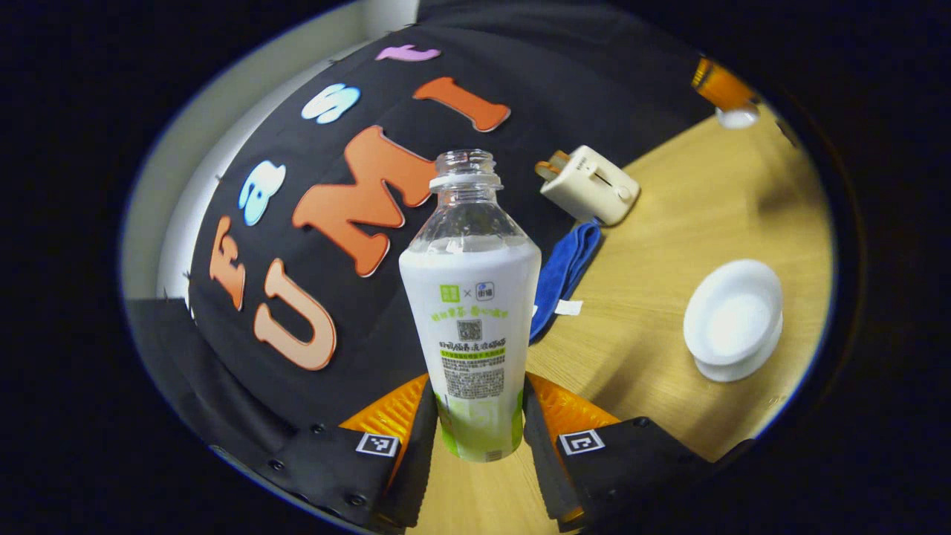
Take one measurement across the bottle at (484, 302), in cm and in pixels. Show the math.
Real size ≈ 5.1 cm
Opposite edges: (415, 320), (535, 289)
Size in the image = √((535 - 415)² + (320 - 289)²) = 124 px
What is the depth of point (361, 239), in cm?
51.1
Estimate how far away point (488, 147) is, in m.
0.54
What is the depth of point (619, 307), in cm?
29.2
